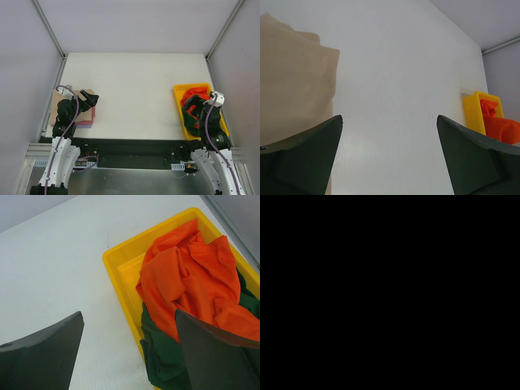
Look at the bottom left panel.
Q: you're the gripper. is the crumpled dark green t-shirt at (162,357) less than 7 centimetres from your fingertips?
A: No
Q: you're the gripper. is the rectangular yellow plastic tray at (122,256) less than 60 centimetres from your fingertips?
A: Yes
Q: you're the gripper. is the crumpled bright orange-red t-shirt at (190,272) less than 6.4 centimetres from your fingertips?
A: No
